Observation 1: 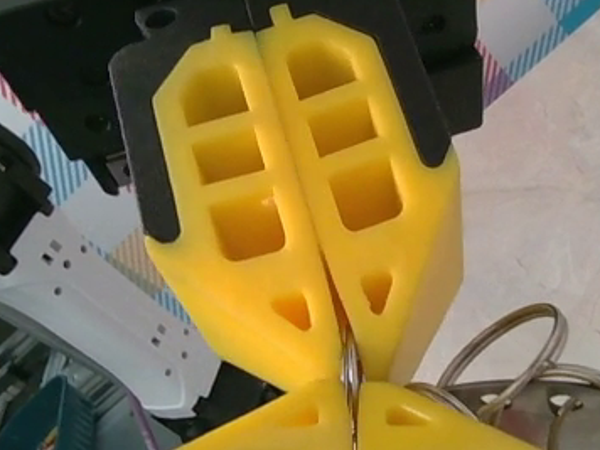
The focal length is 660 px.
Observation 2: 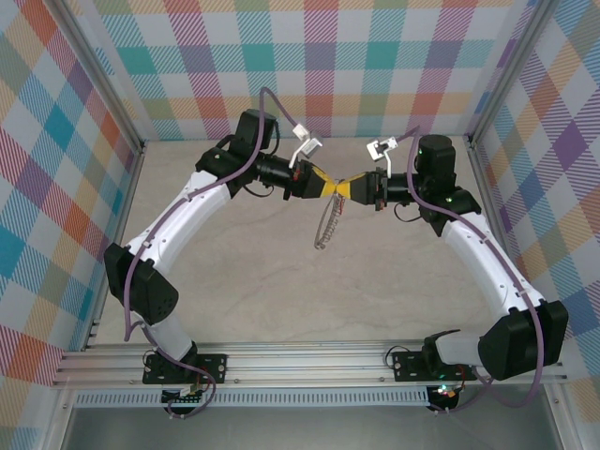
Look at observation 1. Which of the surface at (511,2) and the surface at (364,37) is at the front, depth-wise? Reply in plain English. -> The surface at (364,37) is in front.
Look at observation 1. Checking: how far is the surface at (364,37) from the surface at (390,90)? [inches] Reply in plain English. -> Approximately 0.4 in.
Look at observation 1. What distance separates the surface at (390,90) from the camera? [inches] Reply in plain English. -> The surface at (390,90) sits about 4.2 in away.
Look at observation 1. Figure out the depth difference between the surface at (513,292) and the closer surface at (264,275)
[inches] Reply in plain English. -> The surface at (513,292) sits 18.2 in further back.
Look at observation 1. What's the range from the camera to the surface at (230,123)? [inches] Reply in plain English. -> Around 4.2 in.
